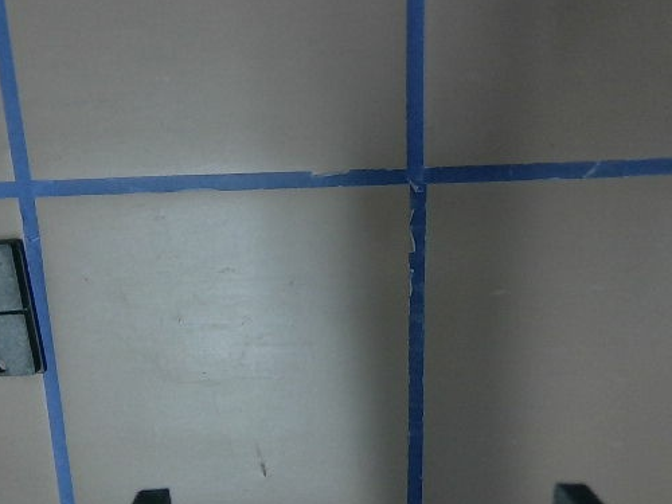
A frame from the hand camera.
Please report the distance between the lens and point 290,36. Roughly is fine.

36 centimeters

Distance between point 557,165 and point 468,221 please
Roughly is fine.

6 centimeters

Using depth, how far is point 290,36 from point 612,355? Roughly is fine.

28 centimeters

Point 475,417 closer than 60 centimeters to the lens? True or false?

True

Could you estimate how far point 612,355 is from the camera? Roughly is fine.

40 centimeters

